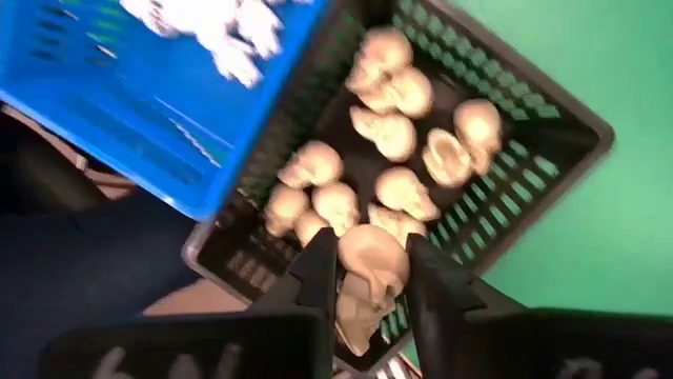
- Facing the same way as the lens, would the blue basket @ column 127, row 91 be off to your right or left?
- Left.
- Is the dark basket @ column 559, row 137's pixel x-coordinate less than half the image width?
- No.
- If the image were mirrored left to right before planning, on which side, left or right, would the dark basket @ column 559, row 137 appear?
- Left.
